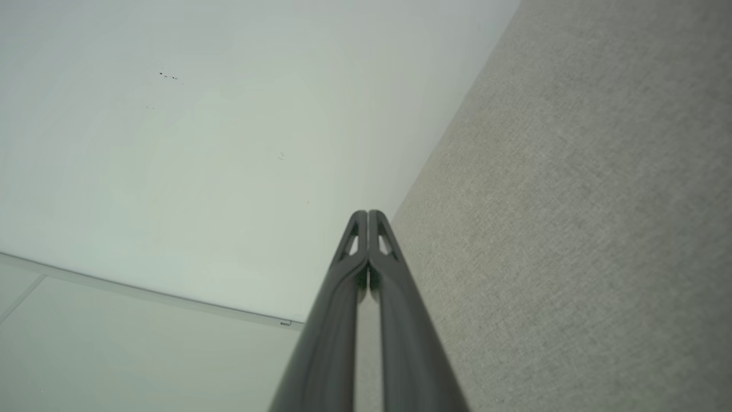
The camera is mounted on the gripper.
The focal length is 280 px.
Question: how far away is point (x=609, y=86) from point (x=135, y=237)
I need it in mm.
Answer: 1022

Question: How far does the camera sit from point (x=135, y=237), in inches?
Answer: 30.7

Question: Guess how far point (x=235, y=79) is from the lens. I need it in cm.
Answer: 54.4

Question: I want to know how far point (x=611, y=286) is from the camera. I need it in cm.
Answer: 13.4

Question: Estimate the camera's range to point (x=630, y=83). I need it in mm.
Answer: 152

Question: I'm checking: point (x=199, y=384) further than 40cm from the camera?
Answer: Yes.

